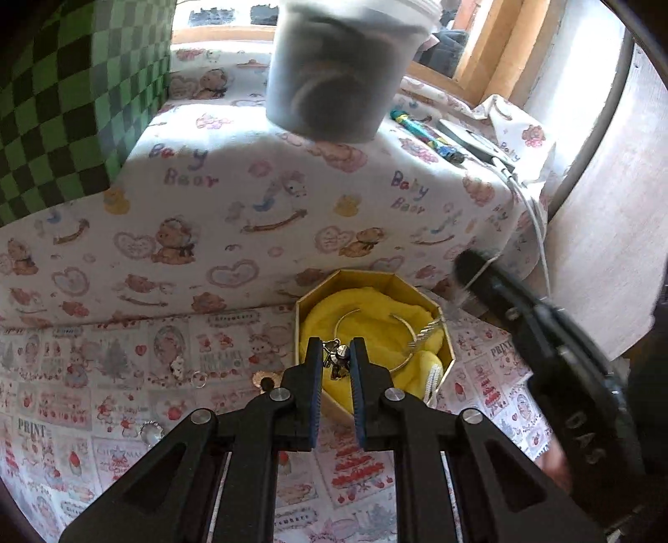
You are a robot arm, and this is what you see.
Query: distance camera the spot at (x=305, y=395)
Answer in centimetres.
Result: Depth: 8.4 cm.
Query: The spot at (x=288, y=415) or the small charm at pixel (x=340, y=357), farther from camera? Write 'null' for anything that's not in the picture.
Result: The small charm at pixel (x=340, y=357) is the farther one.
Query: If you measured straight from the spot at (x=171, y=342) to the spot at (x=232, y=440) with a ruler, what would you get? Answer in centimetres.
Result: I'd say 14.4 cm.
